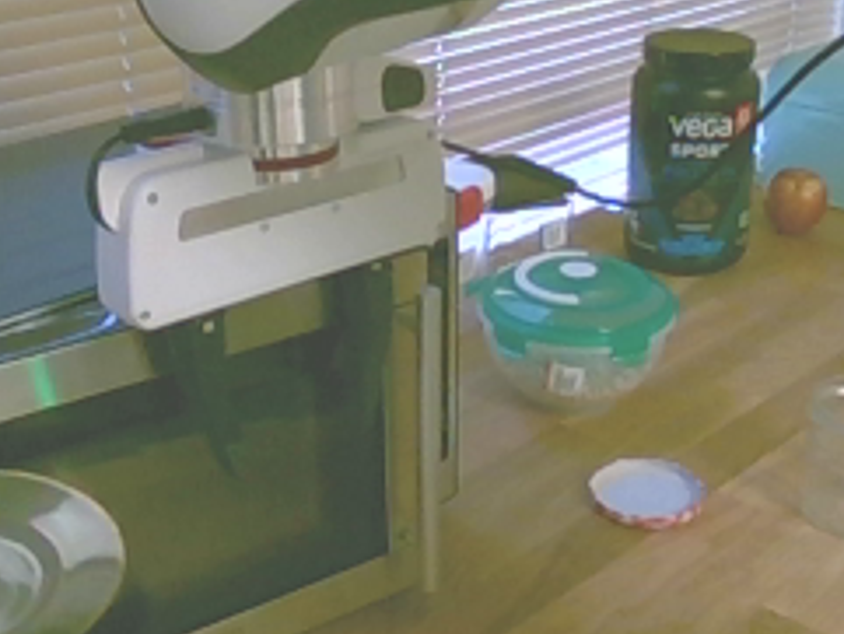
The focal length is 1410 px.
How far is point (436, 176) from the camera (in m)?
0.76
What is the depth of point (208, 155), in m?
0.67
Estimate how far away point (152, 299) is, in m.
0.66
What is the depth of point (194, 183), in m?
0.66
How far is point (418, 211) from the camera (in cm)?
76.0
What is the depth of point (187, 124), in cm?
66.7
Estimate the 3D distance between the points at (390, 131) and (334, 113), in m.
0.05
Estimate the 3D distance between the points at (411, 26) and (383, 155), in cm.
15.9
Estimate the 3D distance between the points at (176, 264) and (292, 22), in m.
0.19
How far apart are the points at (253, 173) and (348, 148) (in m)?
0.06
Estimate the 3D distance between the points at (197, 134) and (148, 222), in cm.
5.3
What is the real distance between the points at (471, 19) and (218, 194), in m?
0.15
